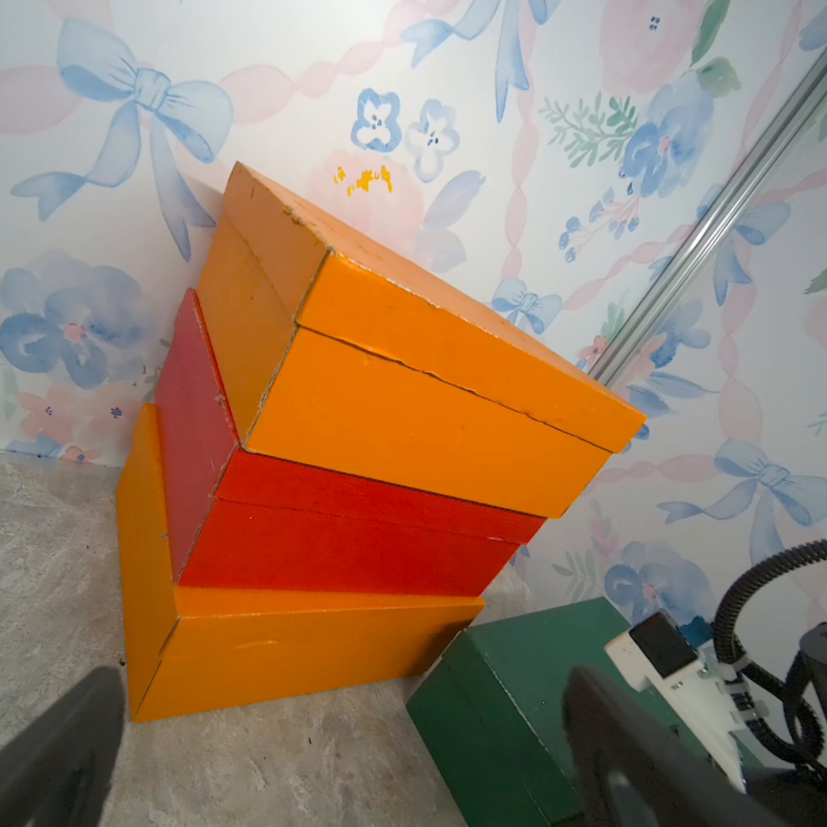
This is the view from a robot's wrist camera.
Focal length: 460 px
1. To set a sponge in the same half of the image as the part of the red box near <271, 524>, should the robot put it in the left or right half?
left
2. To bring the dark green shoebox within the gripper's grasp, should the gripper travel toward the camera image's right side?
yes
